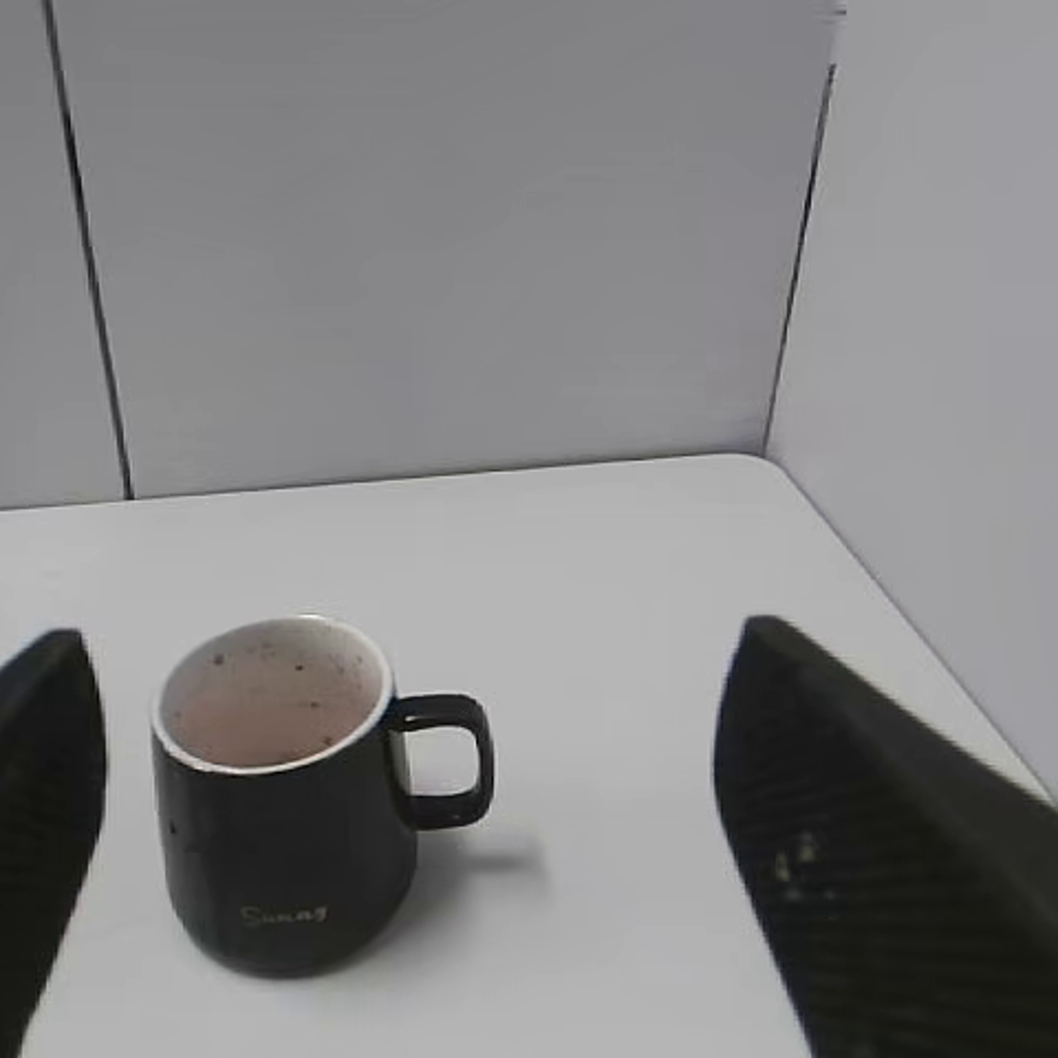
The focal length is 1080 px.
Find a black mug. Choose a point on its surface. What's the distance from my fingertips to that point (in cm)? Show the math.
Where the fingertips would meet: at (417, 715), depth ≈ 12.1 cm
Black mug: at (281, 796), depth ≈ 32.2 cm
Ahead = object depth - fingertip depth = 32.2 - 12.1 = 20.1 cm
Right of the fingertips ≈ -4.3 cm
Down from the fingertips ≈ 6.6 cm
Distance = √(ahead² + right² + down²) = √(20.1² + (-4.3)² + 6.6²) = 21.6 cm
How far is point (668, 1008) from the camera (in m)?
0.346
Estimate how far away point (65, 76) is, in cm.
52.0
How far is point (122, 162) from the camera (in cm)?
54.3
